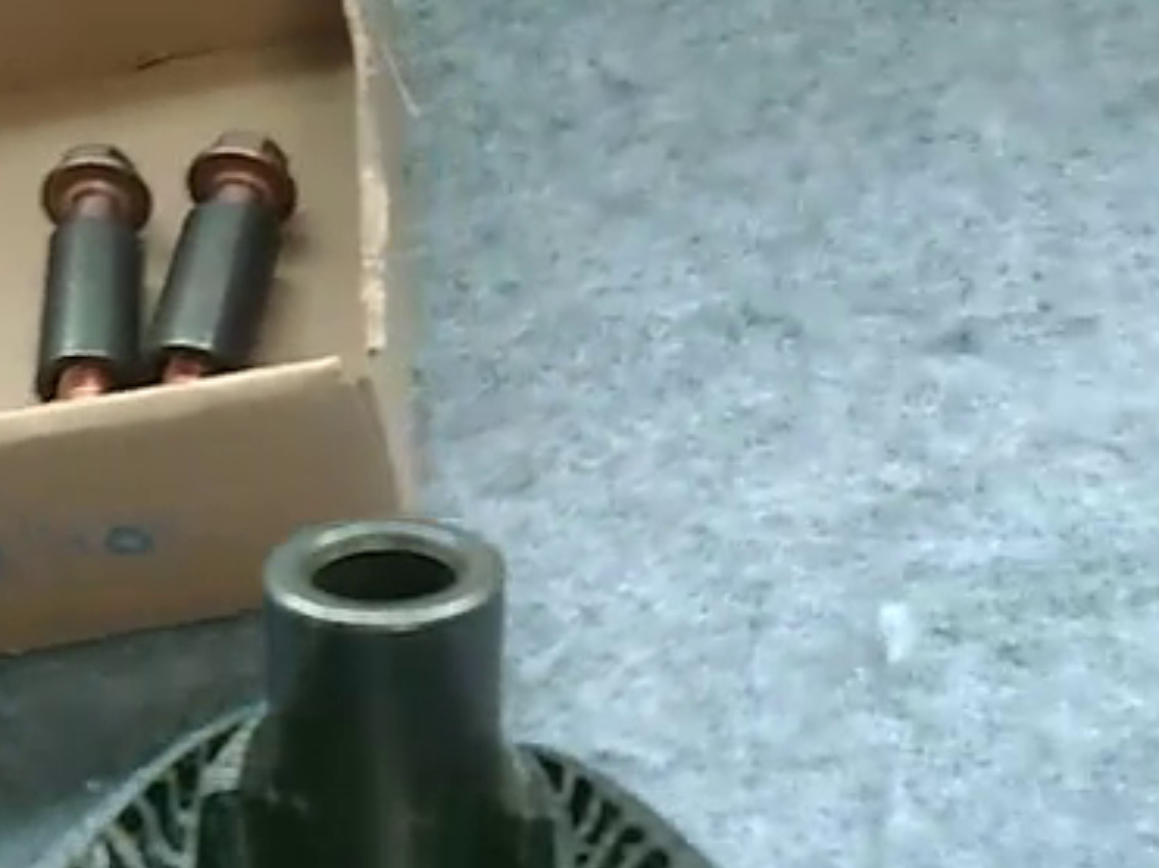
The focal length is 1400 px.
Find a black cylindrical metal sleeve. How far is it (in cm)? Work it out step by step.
Location: (385, 716)
Opposite edges: (251, 758), (517, 758)
Apparent size = 517 − 251 = 266 px
Physical size ≈ 2.0 cm
Depth = focal length × physical size ÷ apparent size = 1400 × 2.0 ÷ 266 = 10.5 cm
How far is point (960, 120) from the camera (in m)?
0.258
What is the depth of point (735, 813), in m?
0.189
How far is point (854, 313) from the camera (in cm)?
23.6
